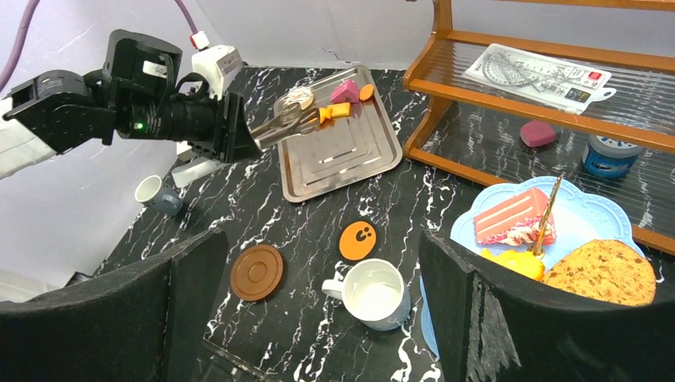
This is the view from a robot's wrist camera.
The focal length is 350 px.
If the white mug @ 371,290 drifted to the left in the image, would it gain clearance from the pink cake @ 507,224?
yes
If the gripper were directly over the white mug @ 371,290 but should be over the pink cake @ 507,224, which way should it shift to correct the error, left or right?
right
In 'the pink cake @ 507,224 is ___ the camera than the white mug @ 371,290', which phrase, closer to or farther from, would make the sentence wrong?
farther from
